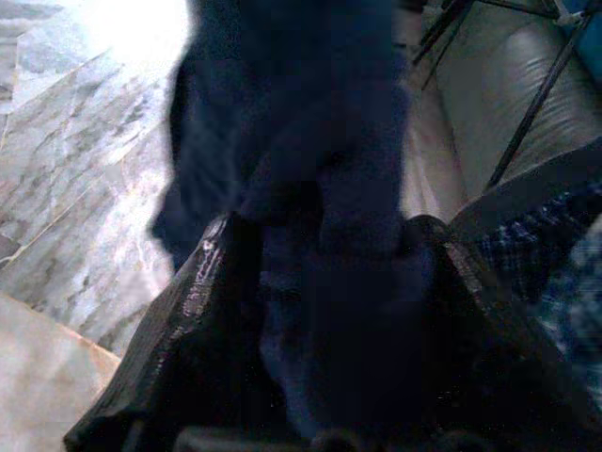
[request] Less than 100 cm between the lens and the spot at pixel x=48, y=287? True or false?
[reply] true
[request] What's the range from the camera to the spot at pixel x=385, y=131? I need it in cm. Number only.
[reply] 7.0
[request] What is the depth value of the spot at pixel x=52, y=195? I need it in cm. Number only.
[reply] 83.6
